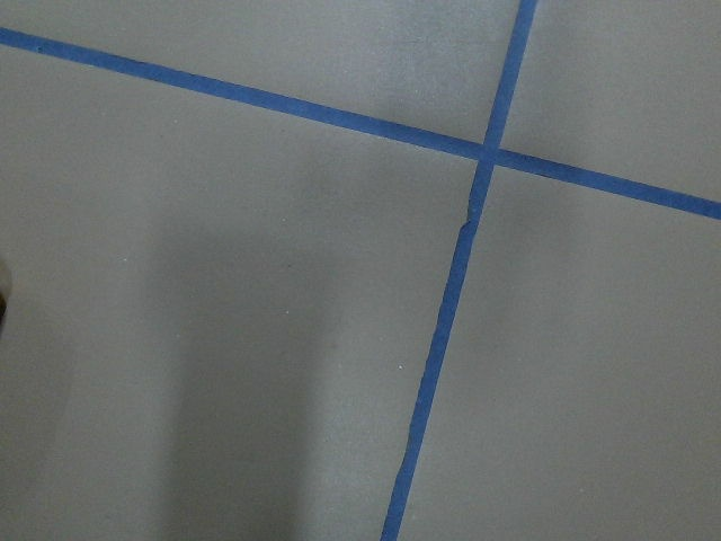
Give me the depth of the point at (604,117).
Options: 49.1 centimeters | 31.8 centimeters
=> 31.8 centimeters
Give me the depth of the point at (63,89).
Options: 32.4 centimeters | 54.4 centimeters | 91.5 centimeters | 19.3 centimeters
=> 32.4 centimeters
Give me the depth of the point at (100,281).
Options: 32.7 centimeters | 15.5 centimeters
=> 32.7 centimeters
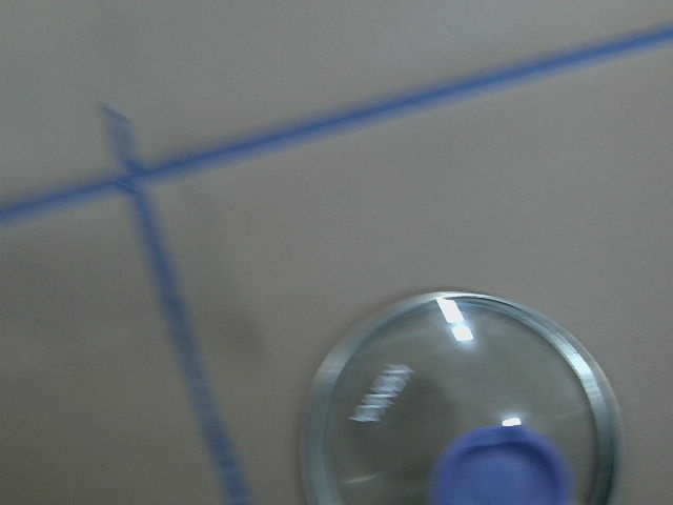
Give me the depth of the point at (28,180).
Options: 26.0 centimeters | 12.9 centimeters
=> 26.0 centimeters
Give me the depth of the point at (279,95).
Options: 14.9 centimeters | 27.4 centimeters
=> 27.4 centimeters
Give me the depth of the point at (542,284).
Options: 14.2 centimeters | 27.2 centimeters
=> 27.2 centimeters
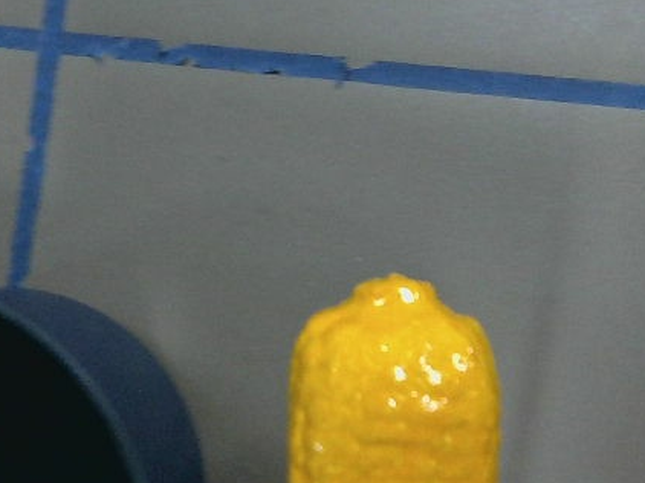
Give me the depth of the point at (465,124).
Options: 16.1 centimeters | 28.7 centimeters | 51.1 centimeters
=> 28.7 centimeters
Give me the depth of the point at (12,205).
Options: 30.2 centimeters | 9.7 centimeters | 5.5 centimeters | 17.2 centimeters
=> 30.2 centimeters
Give me the depth of the point at (520,430).
Options: 28.1 centimeters | 6.2 centimeters | 13.2 centimeters
=> 28.1 centimeters
